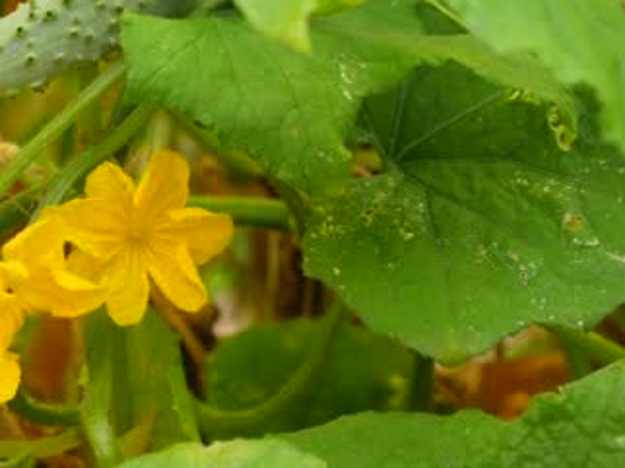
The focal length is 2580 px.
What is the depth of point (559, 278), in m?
0.606
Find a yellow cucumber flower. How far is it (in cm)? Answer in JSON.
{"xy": [10, 309], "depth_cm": 58.1}
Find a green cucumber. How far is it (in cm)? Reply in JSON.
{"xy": [78, 14], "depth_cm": 58.1}
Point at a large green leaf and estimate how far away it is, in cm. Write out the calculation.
Location: (309, 84)
Edge pixels: (131, 84), (546, 72)
Span in pixels = sqrt((546 - 131)^2 + (84 - 72)^2) = 415 px
Physical span: about 9.2 cm
Depth = focal length * physical span / span in pixels = 2580 * 9.2 / 415 = 57.2 cm
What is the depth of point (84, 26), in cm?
58.1
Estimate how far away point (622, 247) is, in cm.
61.2
